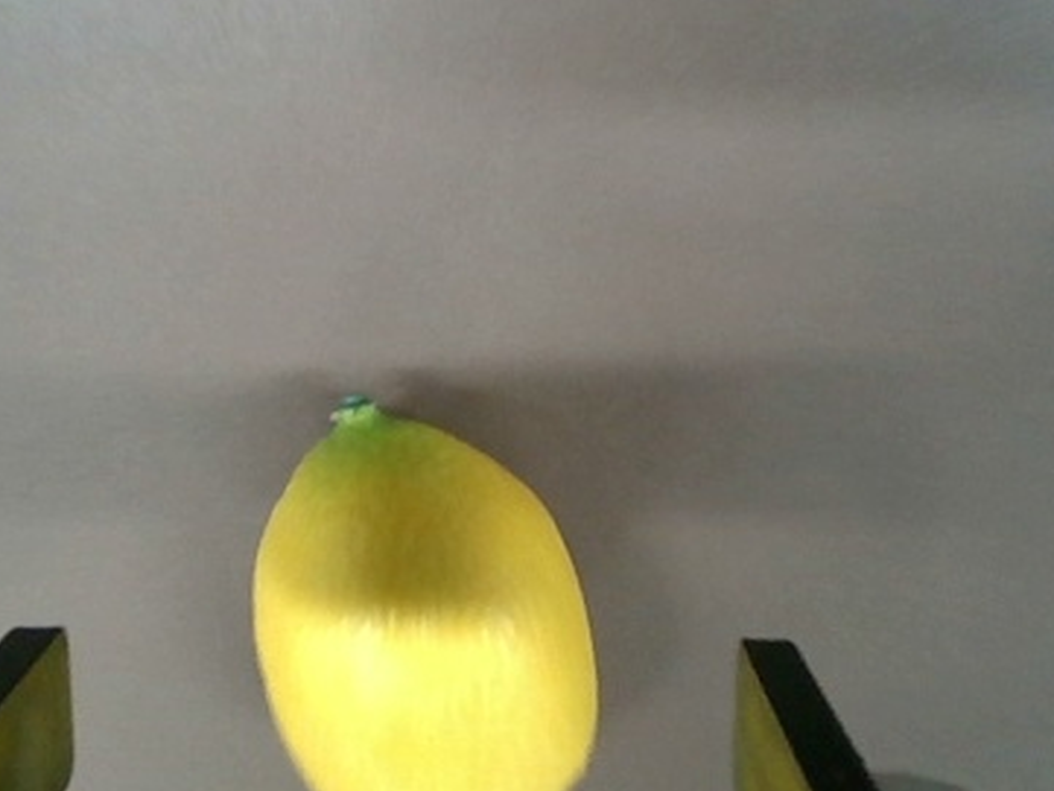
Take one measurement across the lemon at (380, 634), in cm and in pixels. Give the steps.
Actual size ≈ 5.7 cm
Edges: (260, 665), (580, 585)
Size in pixels = √((580 − 260)² + (665 − 585)²) = 330 px
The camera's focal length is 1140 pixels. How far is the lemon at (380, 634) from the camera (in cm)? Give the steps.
Distance = focal length × actual size / size in pixels = 1140 × 5.7 / 330 = 19.7 cm
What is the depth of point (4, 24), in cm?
20.7
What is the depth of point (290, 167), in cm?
21.1
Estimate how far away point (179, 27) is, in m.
0.205
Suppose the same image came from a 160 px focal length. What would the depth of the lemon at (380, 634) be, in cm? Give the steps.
Distance = focal length × actual size / size in pixels = 160 × 5.7 / 330 = 2.8 cm
